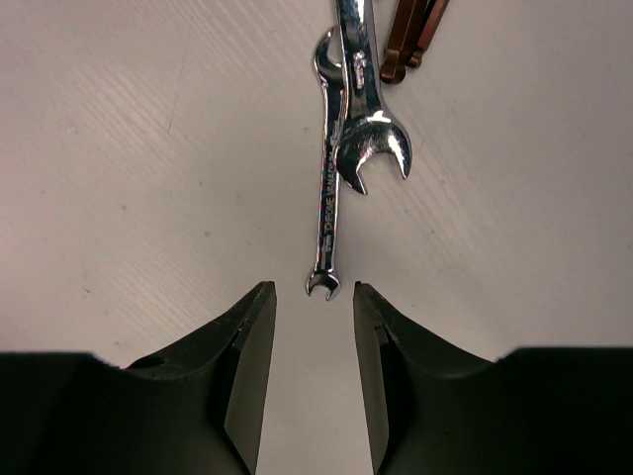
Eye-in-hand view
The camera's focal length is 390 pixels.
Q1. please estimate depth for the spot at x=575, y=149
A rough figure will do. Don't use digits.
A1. Seven inches.

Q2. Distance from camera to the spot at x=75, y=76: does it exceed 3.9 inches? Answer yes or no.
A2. Yes.

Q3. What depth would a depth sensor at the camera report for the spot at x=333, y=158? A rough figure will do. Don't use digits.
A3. Six inches.

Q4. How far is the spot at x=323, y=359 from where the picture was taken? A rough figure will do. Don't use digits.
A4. Nine inches.

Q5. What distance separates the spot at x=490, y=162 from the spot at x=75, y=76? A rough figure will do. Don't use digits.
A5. Seven inches.

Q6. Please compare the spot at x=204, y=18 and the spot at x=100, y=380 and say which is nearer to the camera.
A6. The spot at x=100, y=380.

